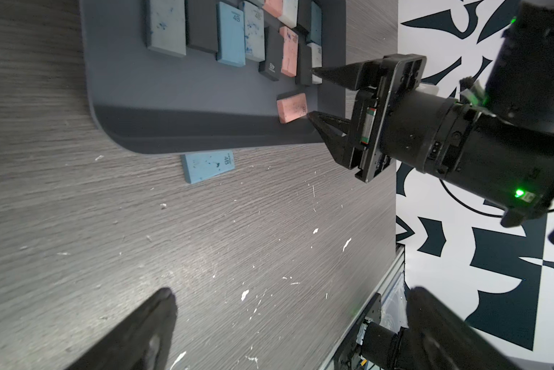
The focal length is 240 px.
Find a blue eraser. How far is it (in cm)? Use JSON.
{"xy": [202, 165], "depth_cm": 20.2}
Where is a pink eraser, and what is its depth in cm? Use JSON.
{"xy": [293, 105], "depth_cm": 28.6}
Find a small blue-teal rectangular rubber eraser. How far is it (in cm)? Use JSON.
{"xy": [231, 16], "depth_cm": 21.2}
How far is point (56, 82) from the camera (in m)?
0.14
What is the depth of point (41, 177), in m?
0.14
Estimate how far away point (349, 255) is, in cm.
45.1
